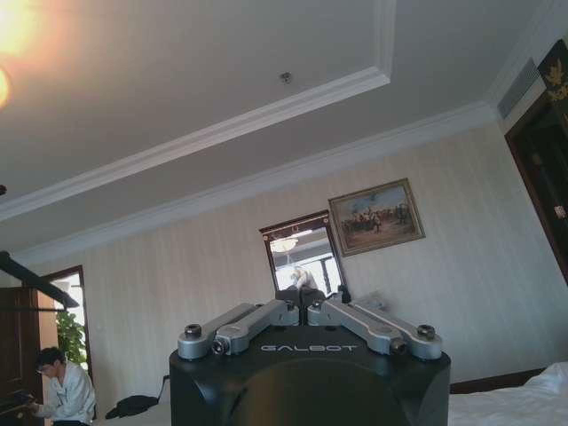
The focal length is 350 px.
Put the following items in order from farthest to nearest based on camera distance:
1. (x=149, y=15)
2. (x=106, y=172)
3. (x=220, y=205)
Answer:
(x=220, y=205) → (x=106, y=172) → (x=149, y=15)

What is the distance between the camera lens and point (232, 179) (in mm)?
3764

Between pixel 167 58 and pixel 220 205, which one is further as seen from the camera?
pixel 220 205

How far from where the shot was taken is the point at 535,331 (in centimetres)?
292.6

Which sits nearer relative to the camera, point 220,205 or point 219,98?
point 219,98

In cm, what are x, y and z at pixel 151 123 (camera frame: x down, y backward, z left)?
(-70.4, -265.8, 99.4)

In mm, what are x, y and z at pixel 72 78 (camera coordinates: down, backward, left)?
(-808, -2029, 1230)

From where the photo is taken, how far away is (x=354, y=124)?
318.7 centimetres

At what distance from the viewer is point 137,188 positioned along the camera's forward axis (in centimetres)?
343.6

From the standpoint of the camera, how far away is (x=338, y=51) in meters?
2.347

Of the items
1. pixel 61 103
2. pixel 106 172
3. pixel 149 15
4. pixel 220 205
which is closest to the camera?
pixel 149 15

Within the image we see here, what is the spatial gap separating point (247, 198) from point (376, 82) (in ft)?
5.999

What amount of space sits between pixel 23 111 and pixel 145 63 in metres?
0.889

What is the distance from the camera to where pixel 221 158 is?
3.231m

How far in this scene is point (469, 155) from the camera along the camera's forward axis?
10.927ft

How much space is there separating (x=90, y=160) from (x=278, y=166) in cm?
176.5

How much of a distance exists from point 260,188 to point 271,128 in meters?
1.020

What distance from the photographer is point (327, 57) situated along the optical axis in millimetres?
2381

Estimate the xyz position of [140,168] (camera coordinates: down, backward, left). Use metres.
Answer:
(-0.419, -3.069, 1.241)

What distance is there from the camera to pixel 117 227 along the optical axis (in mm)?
4211

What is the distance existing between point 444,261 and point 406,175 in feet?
2.962

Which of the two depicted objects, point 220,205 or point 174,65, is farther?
point 220,205

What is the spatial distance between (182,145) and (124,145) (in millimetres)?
465
